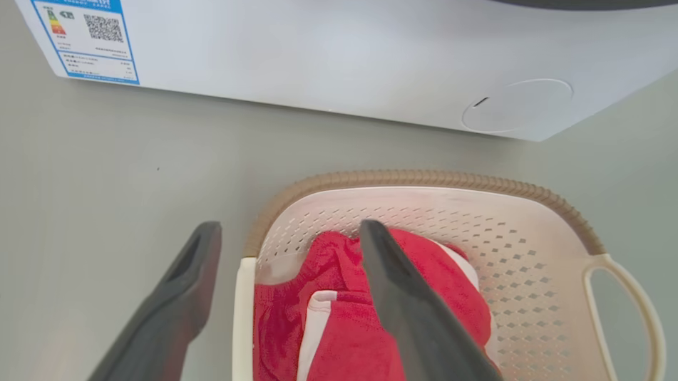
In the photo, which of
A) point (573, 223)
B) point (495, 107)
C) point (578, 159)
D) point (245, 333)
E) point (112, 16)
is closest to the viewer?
point (245, 333)

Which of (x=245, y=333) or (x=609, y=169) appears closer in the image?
(x=245, y=333)

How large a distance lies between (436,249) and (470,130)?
199mm

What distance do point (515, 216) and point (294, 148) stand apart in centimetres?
22.3

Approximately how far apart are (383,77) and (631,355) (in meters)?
0.45

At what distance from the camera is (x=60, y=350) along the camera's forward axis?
10.21 inches

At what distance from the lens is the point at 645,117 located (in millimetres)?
636

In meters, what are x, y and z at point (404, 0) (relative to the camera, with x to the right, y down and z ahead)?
(0.047, -0.137, 0.252)

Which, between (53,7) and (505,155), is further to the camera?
(505,155)

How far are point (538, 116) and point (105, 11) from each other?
45.9 cm

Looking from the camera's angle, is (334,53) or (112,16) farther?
(334,53)

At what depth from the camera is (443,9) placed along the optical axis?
262mm

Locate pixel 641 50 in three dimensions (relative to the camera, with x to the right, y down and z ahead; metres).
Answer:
(0.270, -0.125, 0.328)

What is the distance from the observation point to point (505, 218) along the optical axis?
0.32 m

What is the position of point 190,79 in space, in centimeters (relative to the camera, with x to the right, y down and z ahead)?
(-14.5, -10.8, 32.0)

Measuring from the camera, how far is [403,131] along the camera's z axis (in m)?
0.44

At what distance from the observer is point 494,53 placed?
0.32 m

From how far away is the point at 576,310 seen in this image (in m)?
0.30

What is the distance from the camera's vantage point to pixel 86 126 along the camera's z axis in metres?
0.32

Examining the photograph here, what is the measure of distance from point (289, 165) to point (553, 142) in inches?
15.44

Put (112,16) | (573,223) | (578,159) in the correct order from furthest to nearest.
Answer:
(578,159)
(573,223)
(112,16)

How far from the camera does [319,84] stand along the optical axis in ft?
1.14

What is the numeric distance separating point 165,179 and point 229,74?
0.12 m
